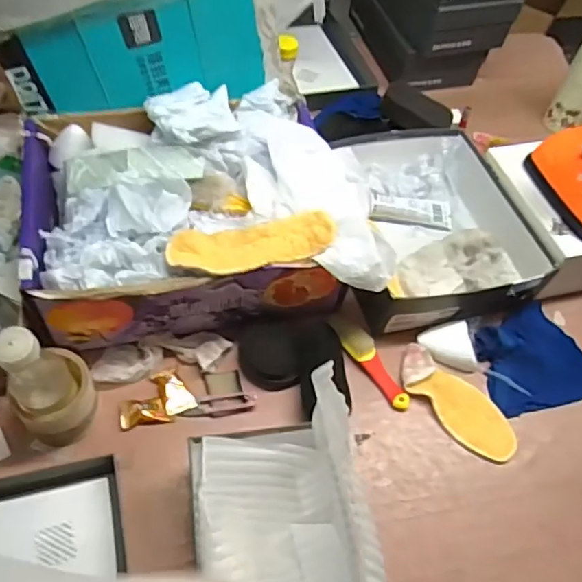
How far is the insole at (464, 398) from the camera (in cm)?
71.9
